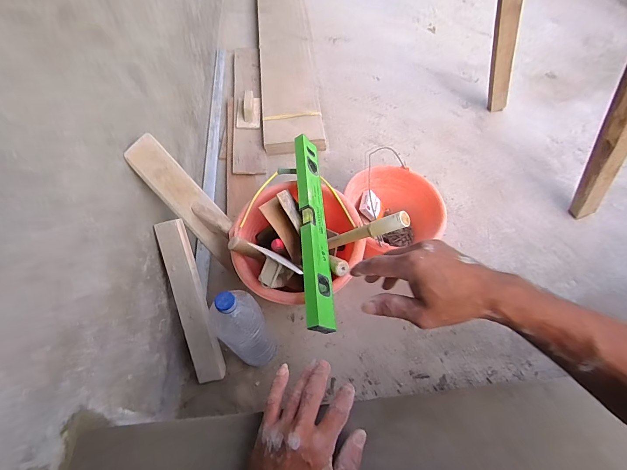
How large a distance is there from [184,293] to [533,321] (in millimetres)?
598

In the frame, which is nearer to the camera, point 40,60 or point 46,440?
point 46,440

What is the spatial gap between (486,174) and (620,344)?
808 mm

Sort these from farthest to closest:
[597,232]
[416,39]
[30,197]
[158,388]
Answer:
1. [416,39]
2. [597,232]
3. [158,388]
4. [30,197]

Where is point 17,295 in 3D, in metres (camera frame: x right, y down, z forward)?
(-0.303, 0.062, 0.333)

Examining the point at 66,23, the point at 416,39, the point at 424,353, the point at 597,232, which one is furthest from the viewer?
the point at 416,39

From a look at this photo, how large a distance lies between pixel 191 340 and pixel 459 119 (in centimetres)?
105.6

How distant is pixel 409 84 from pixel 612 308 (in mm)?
937

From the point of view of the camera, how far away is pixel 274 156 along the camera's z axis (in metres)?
1.049

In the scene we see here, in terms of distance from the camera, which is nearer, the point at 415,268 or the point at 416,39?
the point at 415,268

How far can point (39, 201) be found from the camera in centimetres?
37.1

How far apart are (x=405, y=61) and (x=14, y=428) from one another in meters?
1.493

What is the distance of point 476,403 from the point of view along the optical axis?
40.5cm

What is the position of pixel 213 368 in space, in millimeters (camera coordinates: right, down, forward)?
(-213, 284, 690)

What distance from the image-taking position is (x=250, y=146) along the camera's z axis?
104.2 centimetres

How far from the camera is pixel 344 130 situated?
1.116 metres

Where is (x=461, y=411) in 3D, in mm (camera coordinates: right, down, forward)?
(183, 218, 401)

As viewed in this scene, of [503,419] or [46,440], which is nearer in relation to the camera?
[46,440]

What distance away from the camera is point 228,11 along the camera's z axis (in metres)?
1.496

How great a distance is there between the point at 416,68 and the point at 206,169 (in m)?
0.911

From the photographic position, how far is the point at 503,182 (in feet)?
3.149

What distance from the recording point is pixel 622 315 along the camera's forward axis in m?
0.762

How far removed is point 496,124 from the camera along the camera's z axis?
1097 millimetres
